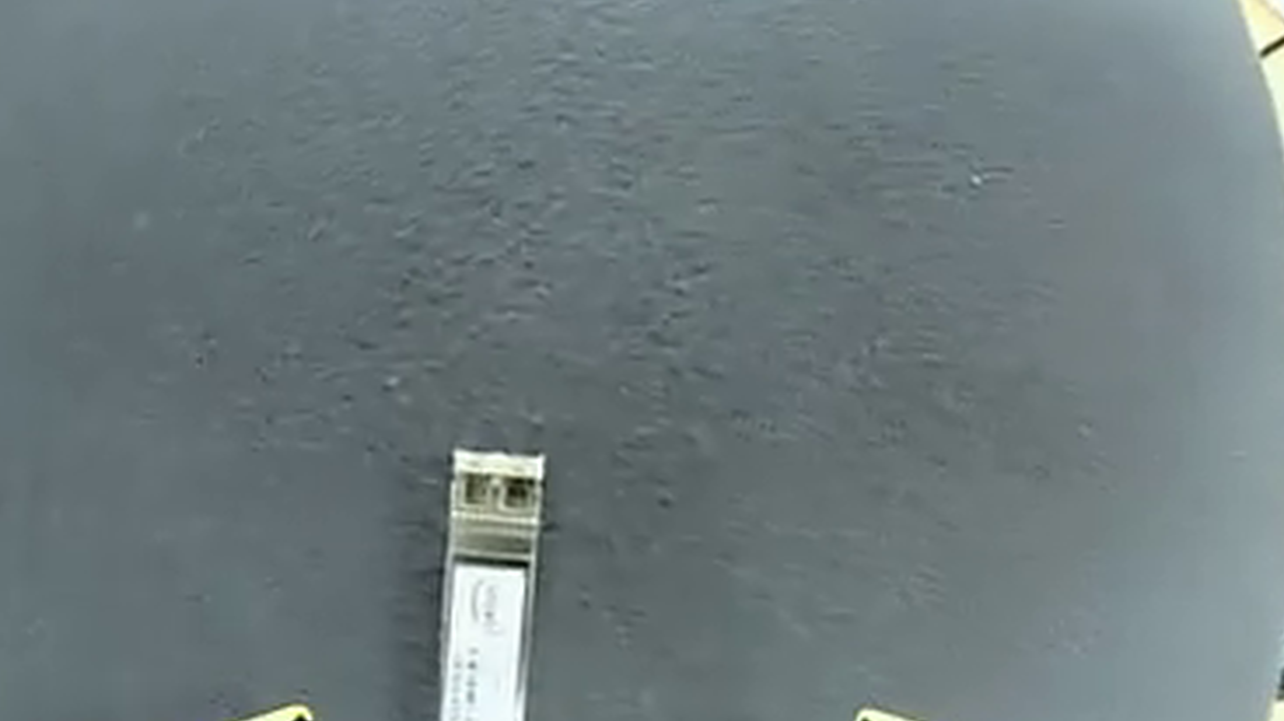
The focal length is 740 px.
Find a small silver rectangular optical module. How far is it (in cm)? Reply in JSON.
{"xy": [495, 516], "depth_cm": 10.9}
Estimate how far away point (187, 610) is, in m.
0.11
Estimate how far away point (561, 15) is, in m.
0.12
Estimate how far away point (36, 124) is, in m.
0.12
